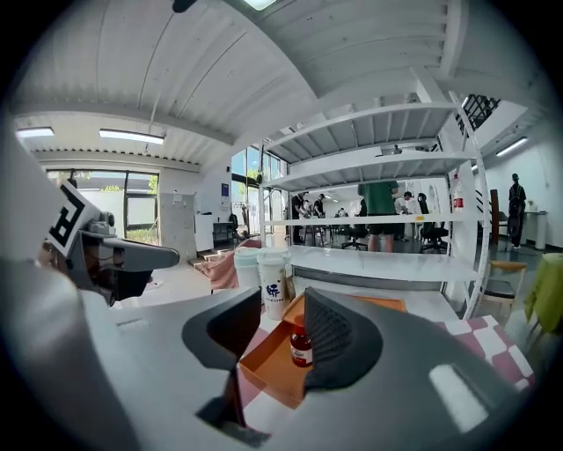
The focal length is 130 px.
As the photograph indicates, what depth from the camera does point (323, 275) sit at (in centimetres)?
155.2

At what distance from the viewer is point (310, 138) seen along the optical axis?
117.3cm

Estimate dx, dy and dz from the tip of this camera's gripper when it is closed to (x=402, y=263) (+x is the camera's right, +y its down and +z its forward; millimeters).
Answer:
(996, 283, 761)

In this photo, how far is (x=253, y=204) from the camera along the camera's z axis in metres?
5.470

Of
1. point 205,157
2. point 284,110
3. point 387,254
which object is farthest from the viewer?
point 205,157

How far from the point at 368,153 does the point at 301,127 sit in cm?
294.8

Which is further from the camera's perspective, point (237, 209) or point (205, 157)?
point (237, 209)

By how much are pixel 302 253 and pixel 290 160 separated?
1.216 metres

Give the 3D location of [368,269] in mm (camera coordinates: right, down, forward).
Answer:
(633, 350, 875)

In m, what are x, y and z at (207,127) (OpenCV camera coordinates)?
(-1.399, -1.753, 1.905)

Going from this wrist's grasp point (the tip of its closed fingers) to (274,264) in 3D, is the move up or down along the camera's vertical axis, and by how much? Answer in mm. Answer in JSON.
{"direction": "down", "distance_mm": 42}

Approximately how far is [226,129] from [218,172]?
7.124 feet

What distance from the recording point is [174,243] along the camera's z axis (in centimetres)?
264.9

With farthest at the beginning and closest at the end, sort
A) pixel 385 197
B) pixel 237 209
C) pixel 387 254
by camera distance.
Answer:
1. pixel 237 209
2. pixel 385 197
3. pixel 387 254

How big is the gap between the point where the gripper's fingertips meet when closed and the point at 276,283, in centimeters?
21.5

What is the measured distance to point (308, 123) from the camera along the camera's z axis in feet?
15.581

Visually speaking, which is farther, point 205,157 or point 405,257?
point 205,157

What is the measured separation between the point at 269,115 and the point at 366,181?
186.7 cm

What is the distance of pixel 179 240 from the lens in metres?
2.740

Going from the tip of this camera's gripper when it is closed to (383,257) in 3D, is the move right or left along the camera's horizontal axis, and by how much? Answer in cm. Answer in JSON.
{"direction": "right", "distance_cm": 94.9}

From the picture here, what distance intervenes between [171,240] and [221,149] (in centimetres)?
243.5

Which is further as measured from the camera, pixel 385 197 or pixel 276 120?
pixel 276 120

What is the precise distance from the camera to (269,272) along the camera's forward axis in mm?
301

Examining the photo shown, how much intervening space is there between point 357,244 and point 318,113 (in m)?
2.540

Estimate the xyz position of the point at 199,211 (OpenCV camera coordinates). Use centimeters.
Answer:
(-233.2, -32.4, 328.6)

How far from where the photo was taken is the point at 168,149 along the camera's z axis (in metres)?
2.243

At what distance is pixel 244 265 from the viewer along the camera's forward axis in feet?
1.193
